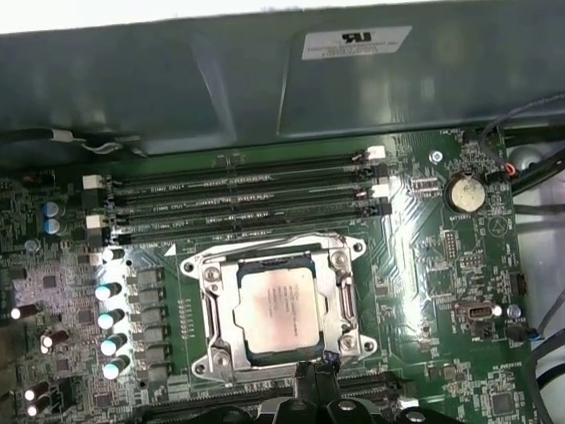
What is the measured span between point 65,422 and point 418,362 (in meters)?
0.198

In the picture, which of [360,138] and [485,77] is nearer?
[485,77]

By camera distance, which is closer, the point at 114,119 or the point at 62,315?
the point at 114,119

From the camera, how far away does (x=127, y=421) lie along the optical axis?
20.7 centimetres

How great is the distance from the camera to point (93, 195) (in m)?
0.204

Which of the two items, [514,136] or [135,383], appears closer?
[135,383]

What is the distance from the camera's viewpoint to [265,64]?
0.127 meters

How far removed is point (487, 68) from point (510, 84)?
31 mm

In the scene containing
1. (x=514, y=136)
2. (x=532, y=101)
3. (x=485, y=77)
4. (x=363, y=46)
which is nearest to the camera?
(x=363, y=46)

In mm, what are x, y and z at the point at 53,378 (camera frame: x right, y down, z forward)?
(-124, 90, 212)

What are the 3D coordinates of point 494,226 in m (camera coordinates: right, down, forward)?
(0.125, 0.009, 0.230)

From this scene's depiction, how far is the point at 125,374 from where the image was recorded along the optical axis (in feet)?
0.704

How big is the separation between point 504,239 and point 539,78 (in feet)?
0.323

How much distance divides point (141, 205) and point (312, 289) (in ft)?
0.342

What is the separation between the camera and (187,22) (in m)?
0.077

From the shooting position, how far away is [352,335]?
0.216m

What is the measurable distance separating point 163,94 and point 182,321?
12.6 cm

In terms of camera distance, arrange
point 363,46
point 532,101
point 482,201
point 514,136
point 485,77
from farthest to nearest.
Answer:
point 514,136 > point 482,201 > point 532,101 > point 485,77 > point 363,46

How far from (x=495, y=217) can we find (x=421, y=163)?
2.16 inches

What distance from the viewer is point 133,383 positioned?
0.703ft

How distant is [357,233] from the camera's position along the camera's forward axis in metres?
0.226

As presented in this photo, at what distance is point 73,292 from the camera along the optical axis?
8.50 inches

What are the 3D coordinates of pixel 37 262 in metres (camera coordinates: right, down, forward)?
(-0.133, 0.028, 0.216)
